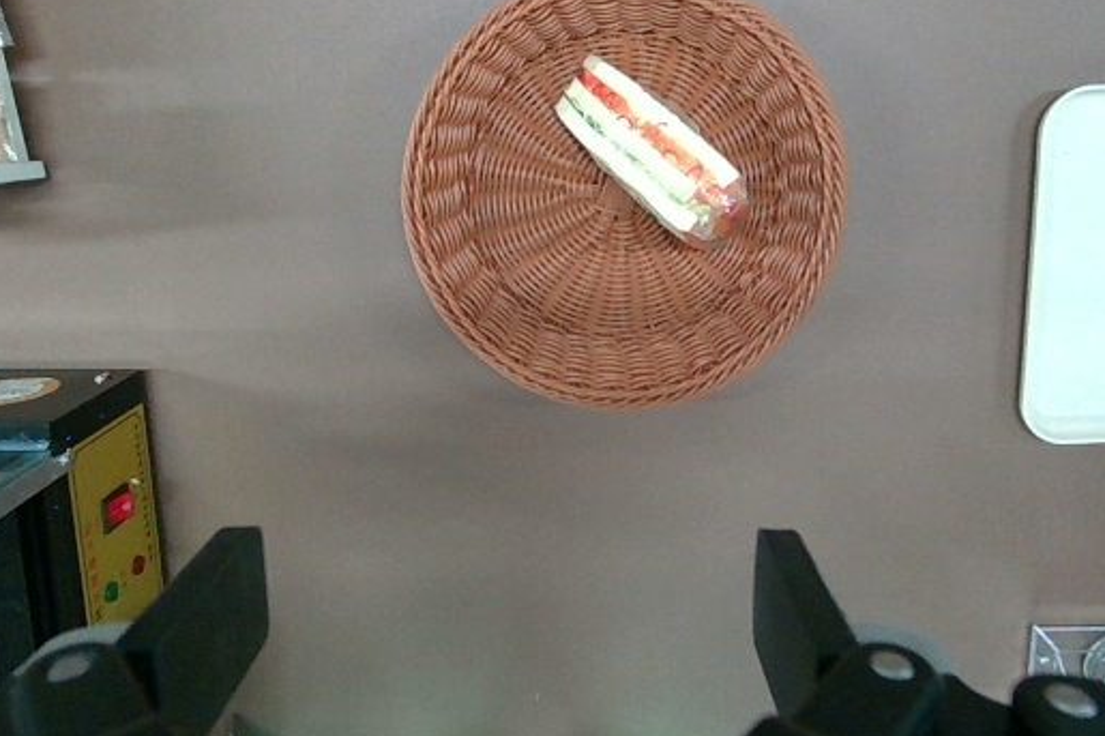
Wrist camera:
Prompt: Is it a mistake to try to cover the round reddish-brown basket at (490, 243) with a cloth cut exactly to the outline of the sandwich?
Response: yes

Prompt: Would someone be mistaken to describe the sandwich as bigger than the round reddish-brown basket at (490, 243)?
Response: yes

